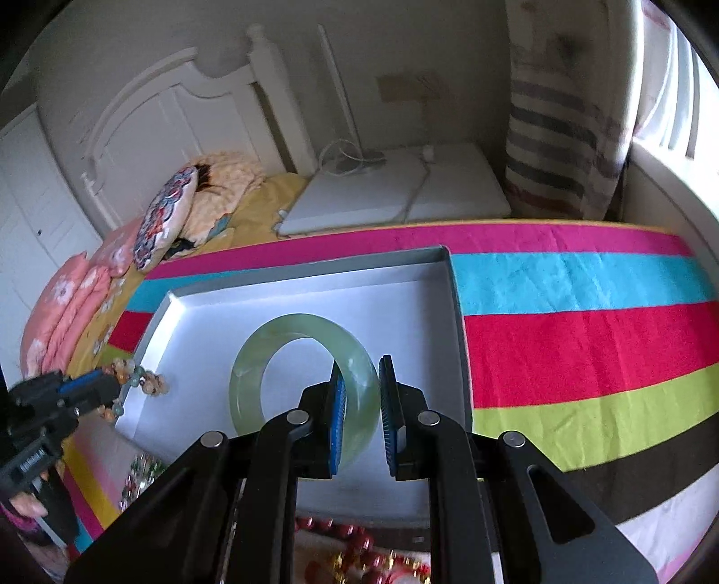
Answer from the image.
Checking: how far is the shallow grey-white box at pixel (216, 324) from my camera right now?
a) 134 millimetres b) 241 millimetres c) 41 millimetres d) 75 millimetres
b)
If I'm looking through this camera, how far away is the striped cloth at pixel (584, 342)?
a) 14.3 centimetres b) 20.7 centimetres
a)
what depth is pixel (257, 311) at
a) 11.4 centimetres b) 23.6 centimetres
b)
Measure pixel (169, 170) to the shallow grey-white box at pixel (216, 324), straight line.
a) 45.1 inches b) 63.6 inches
a)
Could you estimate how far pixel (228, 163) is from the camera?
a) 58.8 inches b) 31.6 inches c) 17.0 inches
b)
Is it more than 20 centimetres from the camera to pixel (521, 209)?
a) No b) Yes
b)
